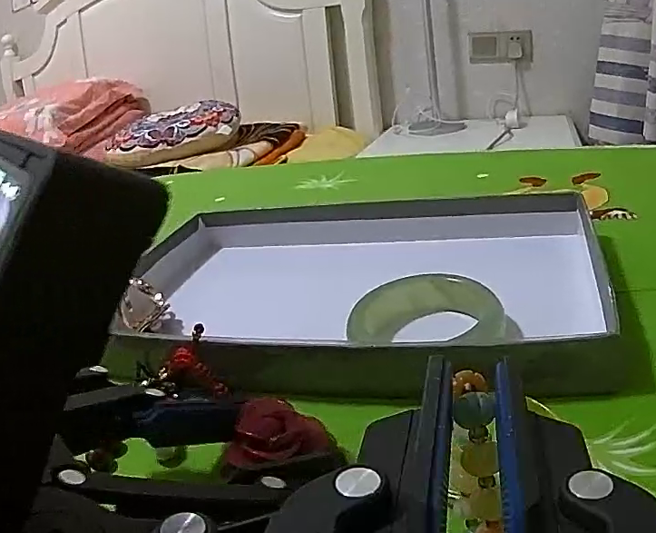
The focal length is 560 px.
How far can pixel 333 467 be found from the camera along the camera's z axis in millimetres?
198

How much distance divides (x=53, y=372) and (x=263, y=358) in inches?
6.23

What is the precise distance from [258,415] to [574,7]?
4.778ft

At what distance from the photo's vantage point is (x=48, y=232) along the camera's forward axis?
97 millimetres

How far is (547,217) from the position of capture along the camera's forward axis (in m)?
0.355

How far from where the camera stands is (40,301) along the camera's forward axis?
98mm

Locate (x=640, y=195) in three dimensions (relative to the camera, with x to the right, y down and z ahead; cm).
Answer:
(25.2, -5.7, 40.3)

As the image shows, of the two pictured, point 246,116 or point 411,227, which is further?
point 246,116

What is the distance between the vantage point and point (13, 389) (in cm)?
9.6

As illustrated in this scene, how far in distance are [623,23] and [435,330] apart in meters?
1.059

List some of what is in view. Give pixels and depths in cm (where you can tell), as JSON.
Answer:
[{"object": "jade bangle", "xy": [431, 316]}, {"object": "tray", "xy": [603, 293], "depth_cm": 24.1}, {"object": "pastel bead bracelet", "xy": [485, 511]}]

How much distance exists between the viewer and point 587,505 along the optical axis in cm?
6.5

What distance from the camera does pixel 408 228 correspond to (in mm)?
389

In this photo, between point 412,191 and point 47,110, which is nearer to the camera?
point 412,191

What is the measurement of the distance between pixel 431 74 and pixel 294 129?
400 mm

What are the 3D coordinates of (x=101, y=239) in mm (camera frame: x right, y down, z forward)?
(-45, -5, 105)

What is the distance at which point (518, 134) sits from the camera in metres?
1.239

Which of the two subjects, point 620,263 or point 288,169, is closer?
point 620,263
